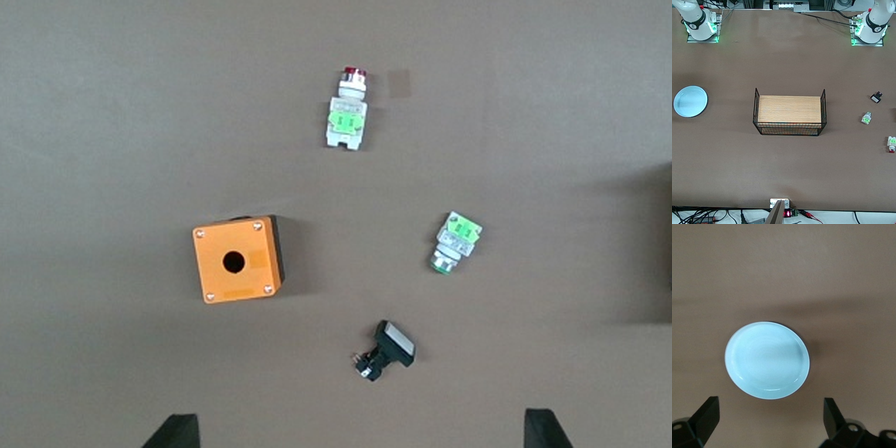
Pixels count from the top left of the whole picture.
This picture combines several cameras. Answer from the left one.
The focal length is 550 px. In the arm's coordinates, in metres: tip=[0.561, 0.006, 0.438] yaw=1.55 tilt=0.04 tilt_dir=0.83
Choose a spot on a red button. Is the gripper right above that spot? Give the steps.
Red button: at (348, 111)
Where the gripper would land: (380, 227)
Offset right in the image ≈ -0.030 m
Offset up in the image ≈ 0.125 m
Image right, in the arm's axes = (cos(yaw), sin(yaw)) = (cos(1.55), sin(1.55)) = (0.021, 1.000)
Image up, in the arm's axes = (-sin(yaw), cos(yaw)) = (-1.000, 0.021)
Move = offset right · image right + offset up · image up = -0.030 · (0.021, 1.000) + 0.125 · (-1.000, 0.021) = (-0.126, -0.027) m
New position = tip + move = (0.561, 0.006) + (-0.126, -0.027) = (0.435, -0.021) m
Length of the move = √((-0.126)² + (-0.027)²) = 0.129 m
Lined up (within 0.02 m)? 0.129 ≥ 0.02, so no
